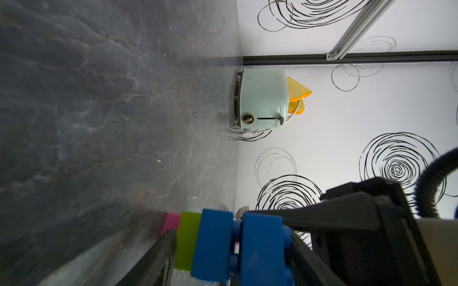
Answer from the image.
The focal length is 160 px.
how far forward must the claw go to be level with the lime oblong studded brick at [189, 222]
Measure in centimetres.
Close to 0.7 centimetres.
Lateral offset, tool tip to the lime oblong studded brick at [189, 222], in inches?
Approximately 0.9 inches to the left.
